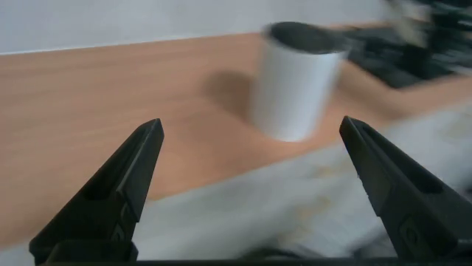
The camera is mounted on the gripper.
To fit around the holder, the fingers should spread 13.5 cm.
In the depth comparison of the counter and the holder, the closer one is the holder.
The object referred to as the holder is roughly 22.7 cm long.
